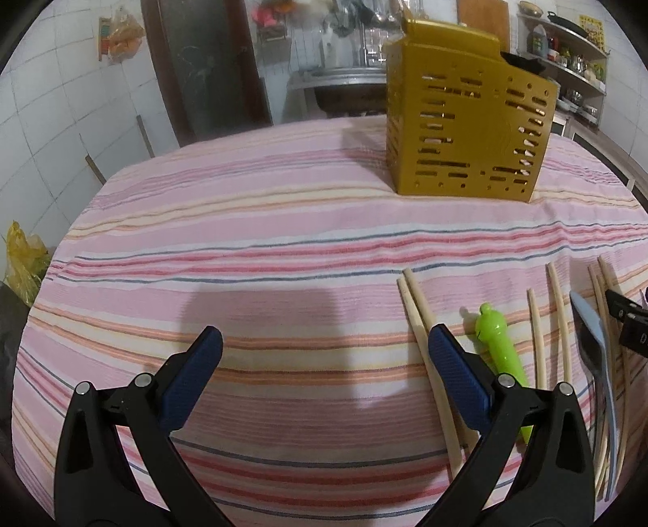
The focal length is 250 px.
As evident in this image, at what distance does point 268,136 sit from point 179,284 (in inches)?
10.03

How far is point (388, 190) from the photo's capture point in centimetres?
21.0

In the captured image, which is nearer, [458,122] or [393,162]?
[458,122]

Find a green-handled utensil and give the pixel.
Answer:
(500,345)

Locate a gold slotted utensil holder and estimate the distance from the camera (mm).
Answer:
[465,125], 152 mm

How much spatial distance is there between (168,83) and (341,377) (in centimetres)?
174.2

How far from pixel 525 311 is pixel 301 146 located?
281 mm

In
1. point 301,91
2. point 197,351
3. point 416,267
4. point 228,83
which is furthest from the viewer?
point 228,83

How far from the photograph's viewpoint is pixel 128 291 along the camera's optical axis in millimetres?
156

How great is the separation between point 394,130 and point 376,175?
49 mm

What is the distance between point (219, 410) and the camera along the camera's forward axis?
4.01 inches

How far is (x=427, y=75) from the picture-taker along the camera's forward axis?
0.422 ft

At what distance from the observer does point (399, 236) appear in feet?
0.557

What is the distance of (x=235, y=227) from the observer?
192 mm

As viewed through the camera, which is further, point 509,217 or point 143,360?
point 509,217

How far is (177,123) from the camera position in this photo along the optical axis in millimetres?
1243

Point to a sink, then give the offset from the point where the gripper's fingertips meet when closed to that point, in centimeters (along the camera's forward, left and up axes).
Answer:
(340, 81), offset (59.2, -5.8, 65.8)

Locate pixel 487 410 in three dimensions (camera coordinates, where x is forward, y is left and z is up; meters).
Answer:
(0.054, -0.050, -0.046)

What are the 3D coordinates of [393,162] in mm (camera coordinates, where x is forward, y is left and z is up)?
(213, -64, 89)

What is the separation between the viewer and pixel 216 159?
292 mm

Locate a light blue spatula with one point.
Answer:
(595,336)

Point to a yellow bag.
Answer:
(24,264)

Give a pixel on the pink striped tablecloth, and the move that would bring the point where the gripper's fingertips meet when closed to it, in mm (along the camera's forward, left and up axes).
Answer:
[263,243], offset (47, 43, 46)
